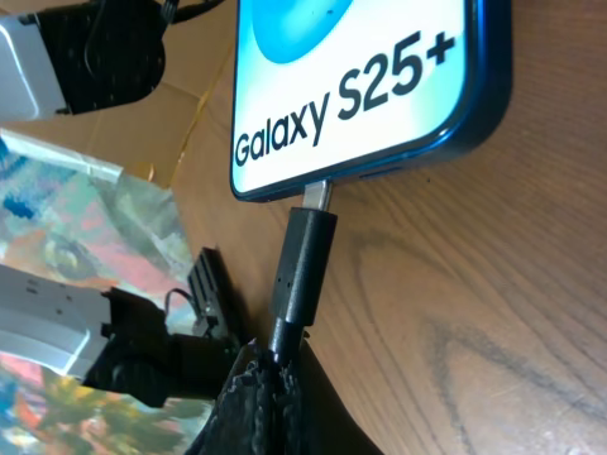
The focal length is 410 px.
The depth of point (445, 247) is 0.288 m.
Of the pair point (521, 309) and point (323, 364), the one farther out is point (323, 364).
The depth of point (464, 411) is 0.248 m.
Measured from the camera, point (185, 357) is 0.380 m away.
